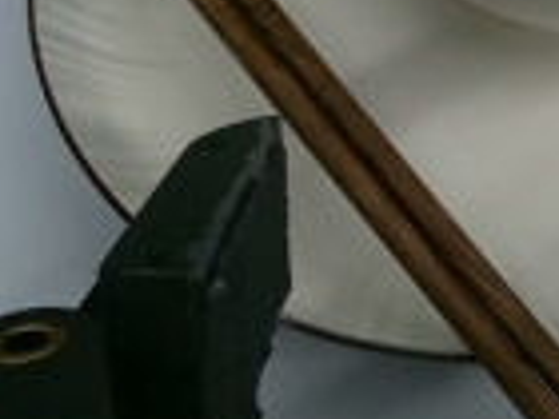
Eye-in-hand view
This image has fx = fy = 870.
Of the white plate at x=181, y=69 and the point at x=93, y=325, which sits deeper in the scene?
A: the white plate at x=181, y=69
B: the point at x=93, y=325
A
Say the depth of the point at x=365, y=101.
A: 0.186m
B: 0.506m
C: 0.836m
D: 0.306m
A
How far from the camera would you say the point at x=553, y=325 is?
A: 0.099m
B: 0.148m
B
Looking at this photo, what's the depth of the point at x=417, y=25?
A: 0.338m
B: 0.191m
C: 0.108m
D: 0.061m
B
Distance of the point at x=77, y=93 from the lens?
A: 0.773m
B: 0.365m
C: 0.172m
C
